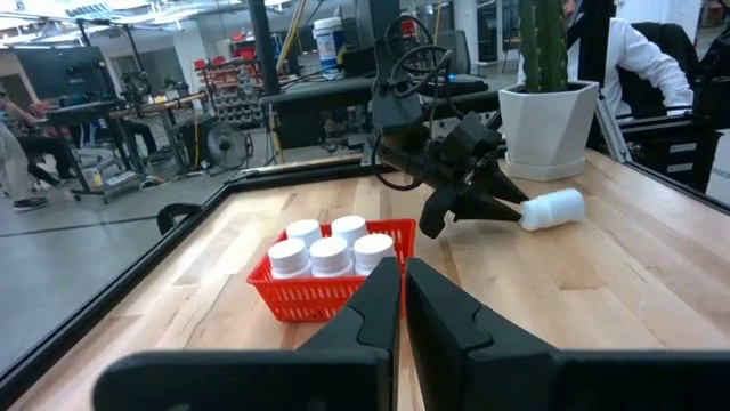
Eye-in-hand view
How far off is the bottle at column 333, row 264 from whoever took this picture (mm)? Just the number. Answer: 325
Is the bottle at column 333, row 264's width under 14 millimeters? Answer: No.
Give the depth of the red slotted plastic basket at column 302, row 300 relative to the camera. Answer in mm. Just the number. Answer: 335
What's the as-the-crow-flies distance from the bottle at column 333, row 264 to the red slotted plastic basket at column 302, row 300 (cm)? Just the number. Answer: 4.7
